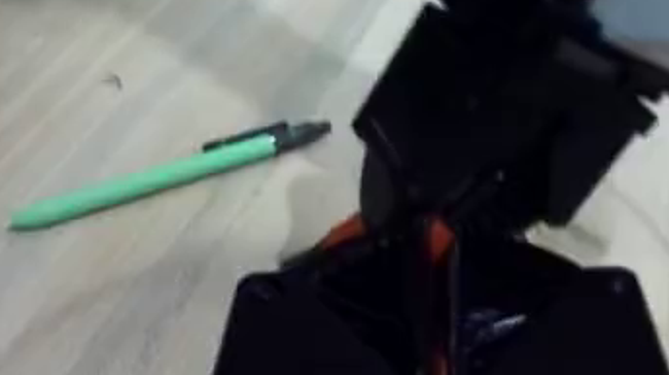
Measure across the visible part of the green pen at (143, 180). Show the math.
Real size ≈ 14.8 cm
Endpoints: (10, 221), (330, 123)
Size in the image = √((330 - 10)² + (221 - 123)²) = 335 px
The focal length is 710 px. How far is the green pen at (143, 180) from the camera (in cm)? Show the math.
Depth = focal length × real size / size in the image = 710 × 14.8 / 335 = 31.4 cm
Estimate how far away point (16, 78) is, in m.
0.316
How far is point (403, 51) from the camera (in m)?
0.225
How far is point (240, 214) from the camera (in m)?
0.330
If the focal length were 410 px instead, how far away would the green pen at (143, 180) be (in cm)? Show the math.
Depth = focal length × real size / size in the image = 410 × 14.8 / 335 = 18.1 cm
